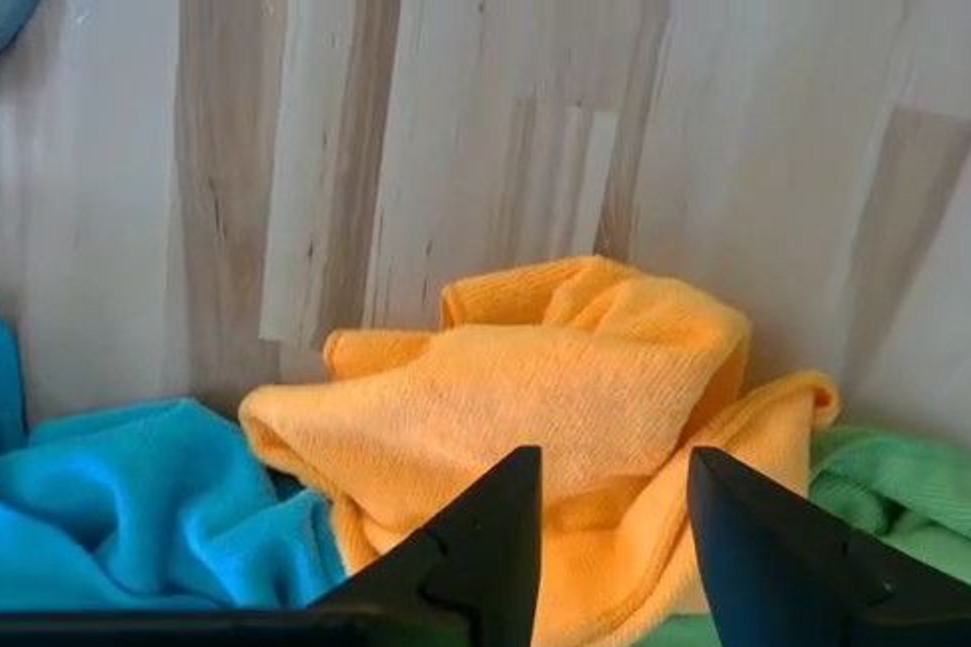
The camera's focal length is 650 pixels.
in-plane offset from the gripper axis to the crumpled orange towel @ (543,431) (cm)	left: 1.8, then down: 3.5
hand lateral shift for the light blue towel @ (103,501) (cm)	left: 20.0
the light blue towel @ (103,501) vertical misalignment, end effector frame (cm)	down: 8.6
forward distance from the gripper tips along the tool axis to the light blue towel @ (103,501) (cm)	13.0
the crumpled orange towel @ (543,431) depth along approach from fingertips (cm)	9.2
